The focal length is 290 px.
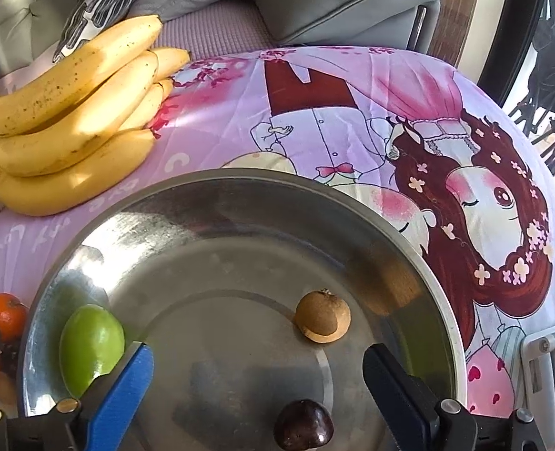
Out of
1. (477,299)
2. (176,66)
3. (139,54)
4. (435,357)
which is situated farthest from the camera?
(176,66)

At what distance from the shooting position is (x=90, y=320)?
0.119 meters

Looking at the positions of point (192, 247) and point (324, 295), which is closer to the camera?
point (324, 295)

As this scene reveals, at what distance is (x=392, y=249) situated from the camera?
138mm

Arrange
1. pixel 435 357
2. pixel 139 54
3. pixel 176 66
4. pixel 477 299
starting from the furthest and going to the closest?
pixel 176 66, pixel 139 54, pixel 477 299, pixel 435 357

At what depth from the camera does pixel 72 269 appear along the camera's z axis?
138 mm

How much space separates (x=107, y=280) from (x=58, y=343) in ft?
0.167

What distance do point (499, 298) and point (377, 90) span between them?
219mm

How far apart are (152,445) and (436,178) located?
254 millimetres

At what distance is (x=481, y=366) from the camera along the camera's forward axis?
12.7cm

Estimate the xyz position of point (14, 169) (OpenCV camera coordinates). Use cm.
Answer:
(-20.7, -5.5, 16.1)

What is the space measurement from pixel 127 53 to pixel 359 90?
0.211 metres

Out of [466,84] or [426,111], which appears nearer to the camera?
[426,111]

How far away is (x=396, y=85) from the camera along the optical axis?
0.268 m

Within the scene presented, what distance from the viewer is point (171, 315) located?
152 millimetres

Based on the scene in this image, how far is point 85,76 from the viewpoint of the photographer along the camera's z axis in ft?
0.533

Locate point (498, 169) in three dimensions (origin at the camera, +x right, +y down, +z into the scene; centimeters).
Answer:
(19.5, -5.6, 20.2)

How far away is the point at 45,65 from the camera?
407 mm

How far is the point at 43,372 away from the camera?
110mm

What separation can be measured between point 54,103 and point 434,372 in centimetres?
29.6

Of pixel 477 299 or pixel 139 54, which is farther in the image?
pixel 139 54

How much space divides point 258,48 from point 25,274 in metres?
0.380

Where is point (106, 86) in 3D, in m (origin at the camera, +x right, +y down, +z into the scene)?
(-0.128, -0.114, 0.181)
